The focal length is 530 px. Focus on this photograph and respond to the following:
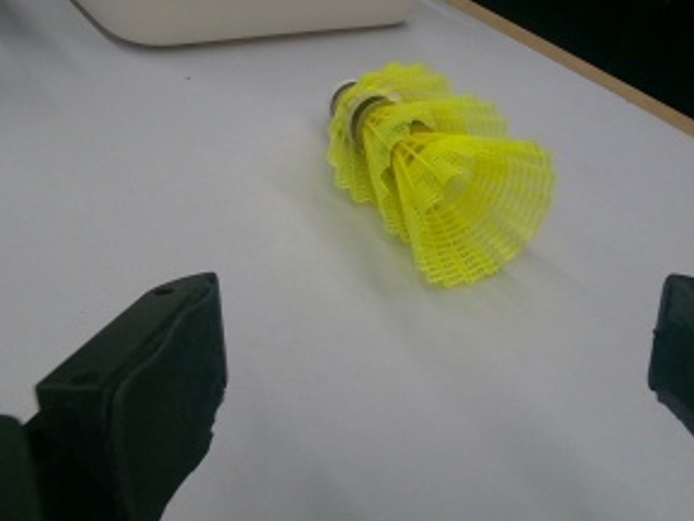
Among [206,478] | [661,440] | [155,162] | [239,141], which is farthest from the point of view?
[239,141]

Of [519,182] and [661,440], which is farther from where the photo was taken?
[519,182]

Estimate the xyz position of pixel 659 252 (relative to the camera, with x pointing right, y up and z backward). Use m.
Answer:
(0.157, 0.004, -0.249)

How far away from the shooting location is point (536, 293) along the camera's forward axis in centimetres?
21.3

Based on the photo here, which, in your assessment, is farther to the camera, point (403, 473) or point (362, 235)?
point (362, 235)

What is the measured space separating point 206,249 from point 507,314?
0.118 metres

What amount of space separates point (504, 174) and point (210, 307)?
0.489 feet

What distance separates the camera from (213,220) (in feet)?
0.709

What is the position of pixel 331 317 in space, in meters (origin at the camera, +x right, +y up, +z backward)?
(-0.005, -0.020, -0.187)

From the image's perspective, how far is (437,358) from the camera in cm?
18.1

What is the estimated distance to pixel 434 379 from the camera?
0.570ft

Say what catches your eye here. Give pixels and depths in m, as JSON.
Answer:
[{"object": "shuttlecocks", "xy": [442, 179], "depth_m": 0.195}]

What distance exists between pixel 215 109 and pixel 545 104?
0.223 m

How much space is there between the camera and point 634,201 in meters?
0.280

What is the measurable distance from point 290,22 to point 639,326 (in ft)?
0.931

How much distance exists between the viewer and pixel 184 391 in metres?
0.081

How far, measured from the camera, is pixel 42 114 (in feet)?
0.828

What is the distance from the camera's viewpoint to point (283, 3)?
339 millimetres
